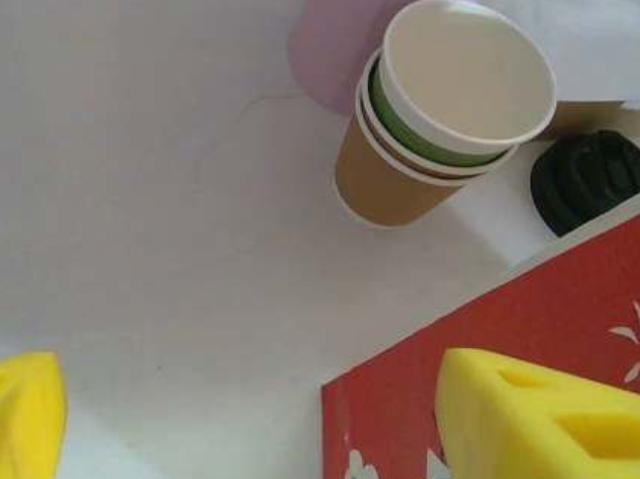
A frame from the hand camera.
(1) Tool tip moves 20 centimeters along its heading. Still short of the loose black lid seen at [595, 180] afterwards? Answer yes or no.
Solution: Yes.
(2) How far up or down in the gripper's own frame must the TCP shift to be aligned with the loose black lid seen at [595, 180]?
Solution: 11.0 centimeters down.
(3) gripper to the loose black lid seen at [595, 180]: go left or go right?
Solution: Right.
